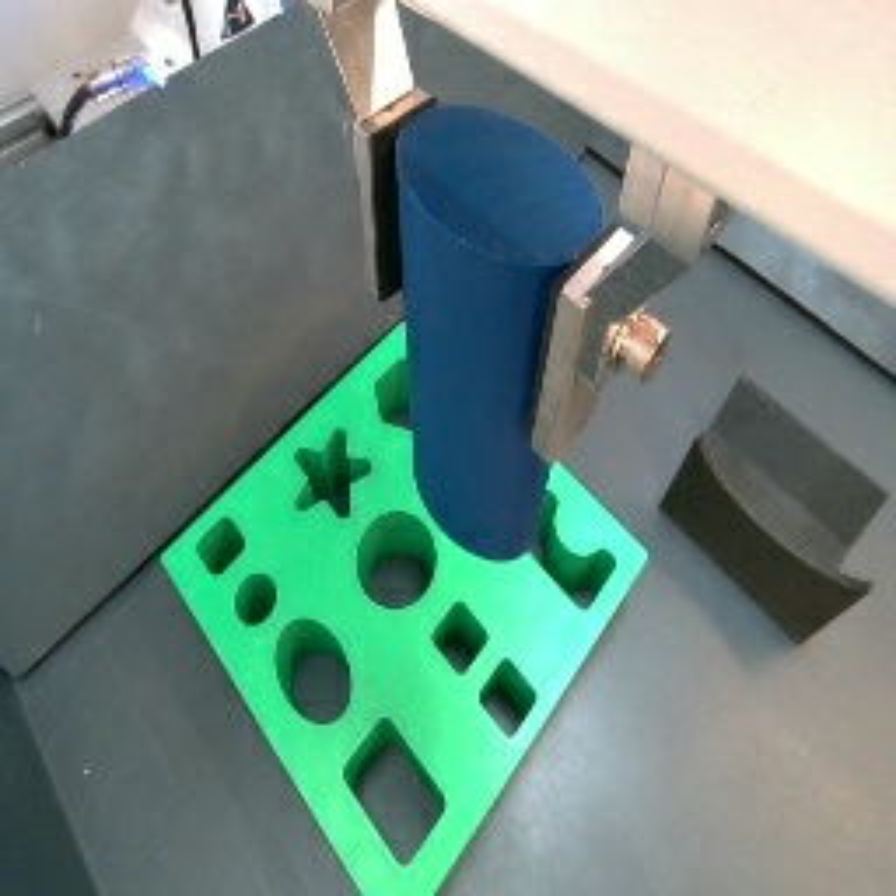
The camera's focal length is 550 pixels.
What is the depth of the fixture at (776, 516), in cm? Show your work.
True span ≈ 11.4 cm
Endpoints: (728, 575), (831, 452)
Span in pixels = √((831 − 728)² + (575 − 452)²) = 160 px
Distance from the camera = focal length × true span / span in pixels = 550 × 11.4 / 160 = 39.2 cm
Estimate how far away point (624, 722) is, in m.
0.368
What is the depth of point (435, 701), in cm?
32.5
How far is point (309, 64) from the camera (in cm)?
42.9
